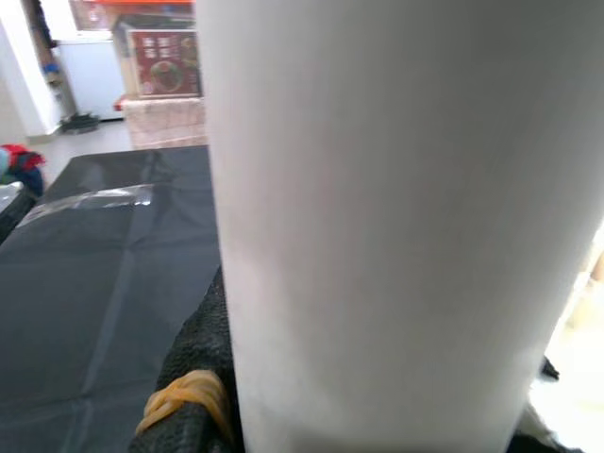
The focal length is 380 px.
How much extra distance from the camera does the spot at column 44, row 238 have compared with the spot at column 182, row 293?
Answer:
3.2 inches
what's the real distance the leg at column 396, row 216 to the spot at column 89, row 191
Answer:
25.1 inches
Tell me how far into the scene the spot at column 26, row 260 sits, measured from the camera.
Answer:
17.0 inches
Compute the depth of the leg at column 396, row 216 in camera coordinates.
Answer:
1.8 inches
What is the distance between the spot at column 100, row 174 and the spot at column 182, row 293, measured point to point?
Answer:
14.6 inches
depth check: the spot at column 35, row 379 vs the spot at column 89, row 191, which is farther
Answer:
the spot at column 89, row 191
Distance of the spot at column 75, row 188 from the lens?
Answer:
23.4 inches
